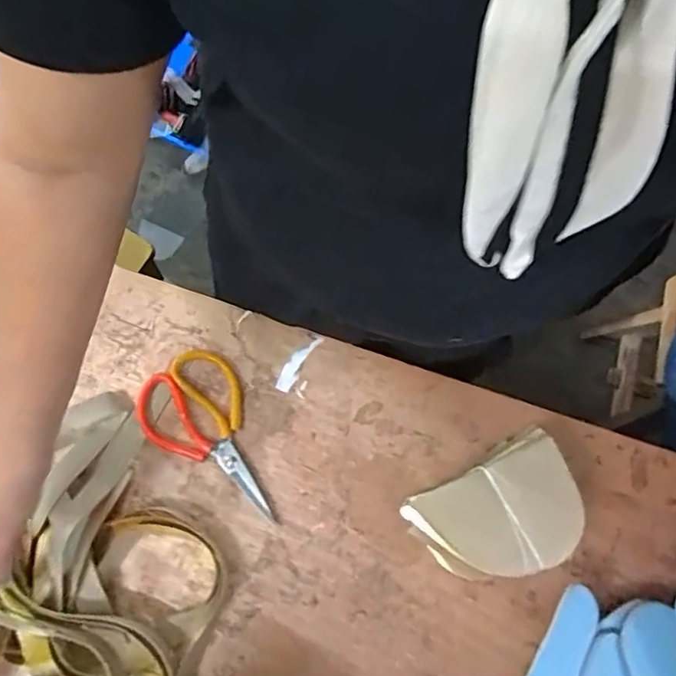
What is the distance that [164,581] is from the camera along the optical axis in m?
0.561

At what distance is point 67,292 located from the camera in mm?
372

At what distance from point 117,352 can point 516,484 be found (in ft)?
1.393

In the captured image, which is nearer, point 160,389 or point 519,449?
point 519,449

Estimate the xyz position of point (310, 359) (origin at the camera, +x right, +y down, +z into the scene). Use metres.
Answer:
(-0.032, 0.019, 0.626)

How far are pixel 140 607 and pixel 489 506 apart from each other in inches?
12.99

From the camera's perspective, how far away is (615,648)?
525 millimetres

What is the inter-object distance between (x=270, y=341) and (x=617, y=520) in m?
0.383

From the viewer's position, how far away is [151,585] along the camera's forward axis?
55.9 centimetres

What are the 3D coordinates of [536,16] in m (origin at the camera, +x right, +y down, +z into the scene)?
(0.054, -0.088, 0.148)

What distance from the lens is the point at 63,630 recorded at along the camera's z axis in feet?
1.688

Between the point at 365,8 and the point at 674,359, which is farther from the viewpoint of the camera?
the point at 674,359

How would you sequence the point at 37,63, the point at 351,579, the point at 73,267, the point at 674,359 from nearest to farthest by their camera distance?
1. the point at 37,63
2. the point at 73,267
3. the point at 351,579
4. the point at 674,359

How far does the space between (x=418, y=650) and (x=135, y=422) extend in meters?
0.345

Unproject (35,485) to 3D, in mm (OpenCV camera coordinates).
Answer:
(-236, 112, 438)

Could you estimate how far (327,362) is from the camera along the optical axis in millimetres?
627

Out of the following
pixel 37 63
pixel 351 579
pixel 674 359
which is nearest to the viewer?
pixel 37 63

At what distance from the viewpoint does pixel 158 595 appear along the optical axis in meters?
0.566

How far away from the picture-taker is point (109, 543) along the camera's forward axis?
56.2 centimetres

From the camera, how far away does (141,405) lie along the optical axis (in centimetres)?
59.6

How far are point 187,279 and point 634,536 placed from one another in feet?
3.551

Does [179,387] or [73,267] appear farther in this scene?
[179,387]

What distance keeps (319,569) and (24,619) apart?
264 mm
